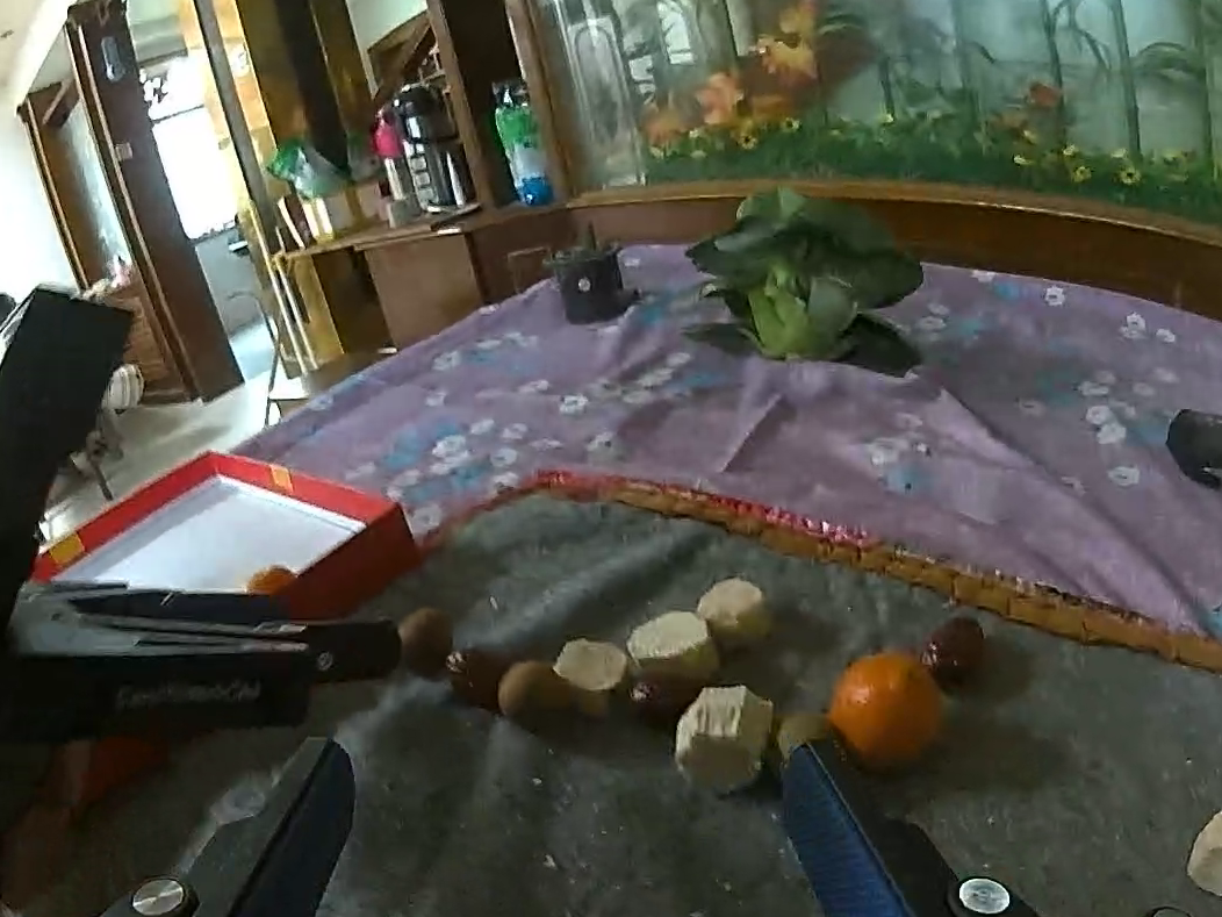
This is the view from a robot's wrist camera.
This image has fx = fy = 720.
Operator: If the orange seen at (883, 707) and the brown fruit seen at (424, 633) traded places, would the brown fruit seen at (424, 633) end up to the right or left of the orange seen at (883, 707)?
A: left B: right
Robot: B: right
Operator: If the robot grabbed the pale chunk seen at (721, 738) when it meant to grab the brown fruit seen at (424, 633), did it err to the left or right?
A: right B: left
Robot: A: right
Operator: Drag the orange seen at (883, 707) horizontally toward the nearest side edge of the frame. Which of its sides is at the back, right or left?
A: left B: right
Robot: A: left
